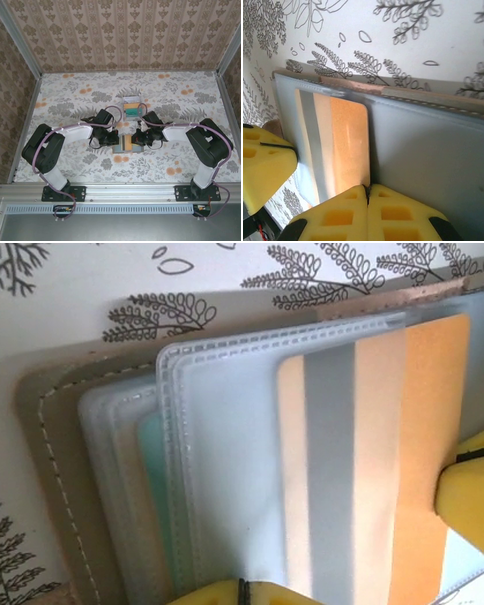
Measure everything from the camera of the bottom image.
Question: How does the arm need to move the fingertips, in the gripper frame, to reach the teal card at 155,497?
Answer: left: 1.5 centimetres, up: 2.9 centimetres, back: 0.4 centimetres

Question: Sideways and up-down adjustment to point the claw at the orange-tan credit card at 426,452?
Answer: right: 4.6 centimetres, up: 2.0 centimetres

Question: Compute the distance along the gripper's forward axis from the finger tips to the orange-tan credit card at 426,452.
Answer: 3.0 centimetres

